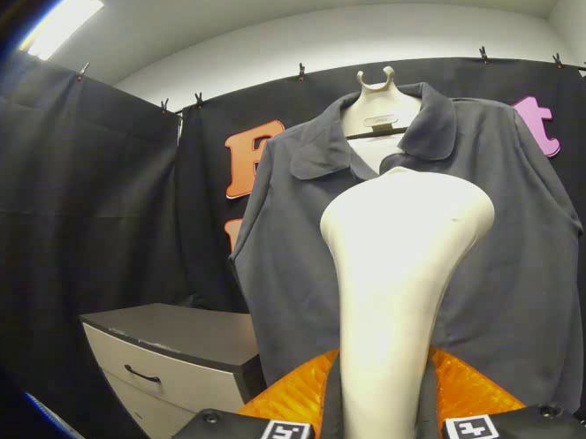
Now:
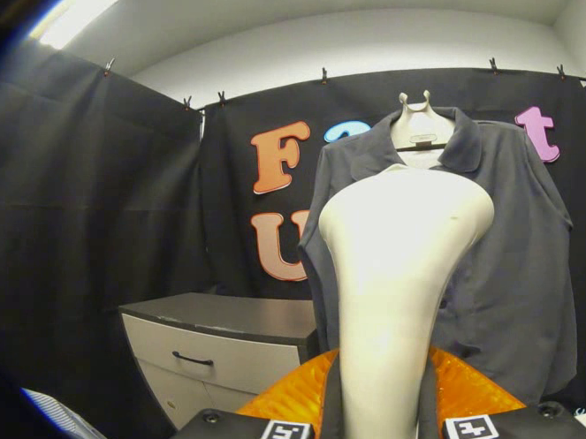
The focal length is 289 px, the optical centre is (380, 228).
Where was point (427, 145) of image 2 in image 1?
[386, 129]
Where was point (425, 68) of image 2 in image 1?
[408, 59]
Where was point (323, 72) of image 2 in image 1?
[301, 68]
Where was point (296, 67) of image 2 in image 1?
[277, 66]
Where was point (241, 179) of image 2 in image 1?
[216, 184]
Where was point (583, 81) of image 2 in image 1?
[582, 71]
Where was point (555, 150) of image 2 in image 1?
[555, 144]
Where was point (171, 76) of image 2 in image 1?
[155, 80]
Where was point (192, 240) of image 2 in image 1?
[167, 248]
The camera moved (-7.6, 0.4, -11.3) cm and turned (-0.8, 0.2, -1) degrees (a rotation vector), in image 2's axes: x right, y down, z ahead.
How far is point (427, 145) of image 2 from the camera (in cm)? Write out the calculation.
Match in image 1: (386, 129)
Lens distortion: too large to triangulate
Depth by eye ≈ 50.5 cm
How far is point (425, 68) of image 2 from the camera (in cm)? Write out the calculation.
Match in image 1: (408, 59)
Lens distortion: too large to triangulate
Depth by eye ≈ 117.7 cm
